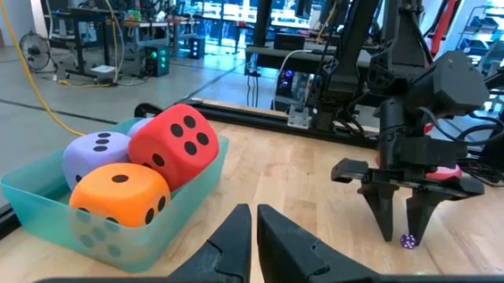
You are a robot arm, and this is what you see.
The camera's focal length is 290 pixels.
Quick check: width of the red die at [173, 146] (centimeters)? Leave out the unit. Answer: 8.8
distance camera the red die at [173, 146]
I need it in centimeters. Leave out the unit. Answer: 31.4
